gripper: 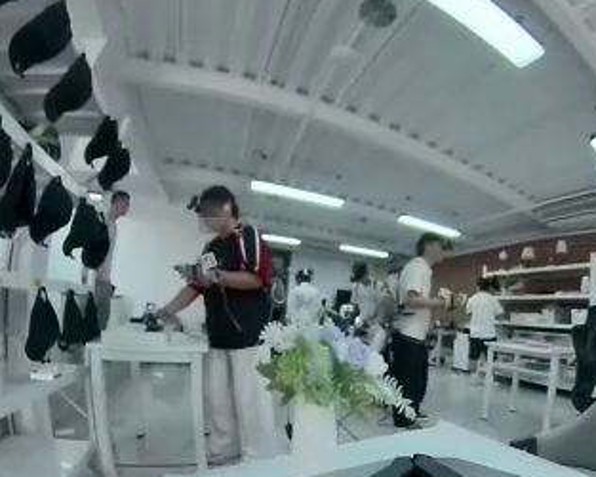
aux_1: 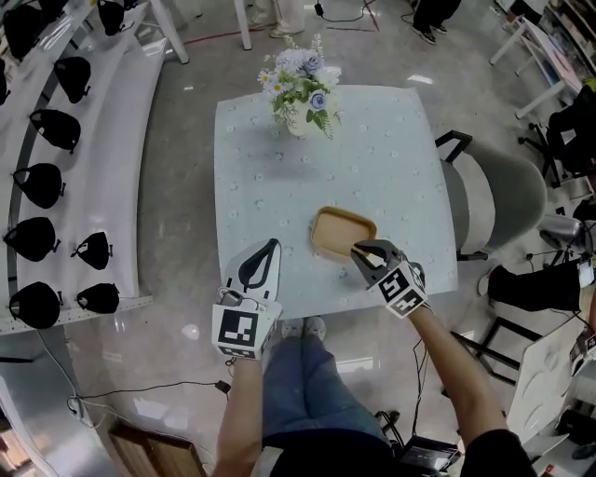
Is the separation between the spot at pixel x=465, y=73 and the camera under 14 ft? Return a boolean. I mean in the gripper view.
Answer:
True
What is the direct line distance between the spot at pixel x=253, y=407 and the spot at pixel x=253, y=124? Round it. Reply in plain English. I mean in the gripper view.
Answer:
Best guess: 9 ft.
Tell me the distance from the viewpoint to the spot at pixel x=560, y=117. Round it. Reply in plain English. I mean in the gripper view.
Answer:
It's about 6 ft away.
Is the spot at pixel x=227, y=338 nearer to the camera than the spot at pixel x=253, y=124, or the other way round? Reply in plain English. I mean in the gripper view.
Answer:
Closer: the spot at pixel x=227, y=338
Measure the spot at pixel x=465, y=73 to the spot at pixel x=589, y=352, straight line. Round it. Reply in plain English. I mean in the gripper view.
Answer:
My estimate is 8 ft.
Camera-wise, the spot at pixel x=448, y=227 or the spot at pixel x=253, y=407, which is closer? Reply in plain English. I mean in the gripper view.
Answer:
The spot at pixel x=253, y=407 is in front.
